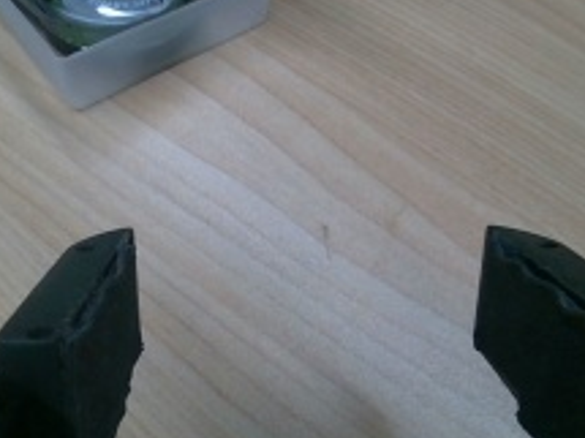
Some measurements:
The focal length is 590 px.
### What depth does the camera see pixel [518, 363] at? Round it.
Roughly 9 centimeters.

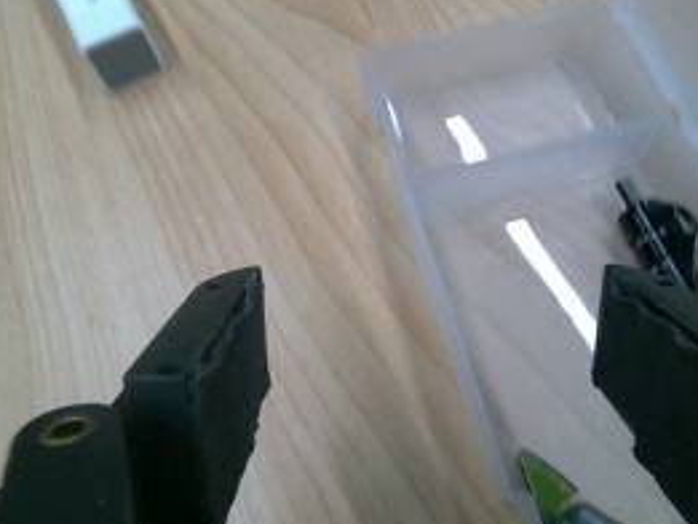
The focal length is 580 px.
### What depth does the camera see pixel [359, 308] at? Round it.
Roughly 15 centimeters.

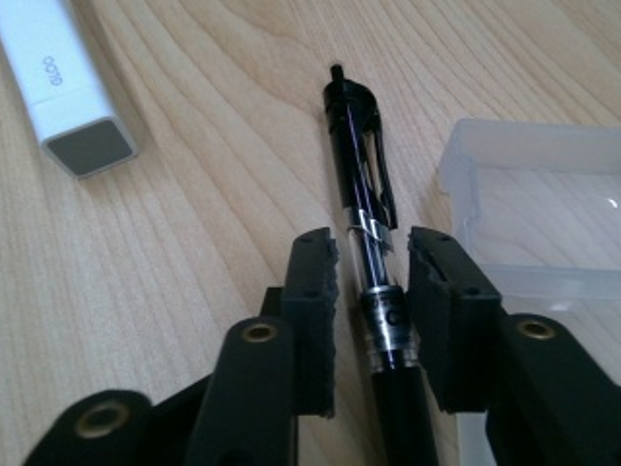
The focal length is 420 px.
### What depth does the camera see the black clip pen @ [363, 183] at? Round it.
Roughly 10 centimeters.

